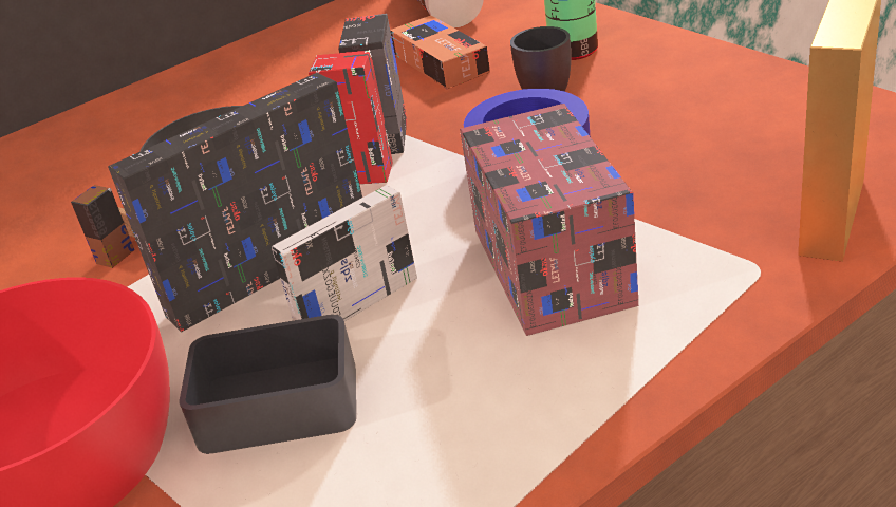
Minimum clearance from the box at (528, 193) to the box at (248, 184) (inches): 3.7
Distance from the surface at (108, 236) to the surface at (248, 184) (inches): 6.8
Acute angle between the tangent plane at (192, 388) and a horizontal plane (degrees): 89
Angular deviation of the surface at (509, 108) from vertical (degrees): 0
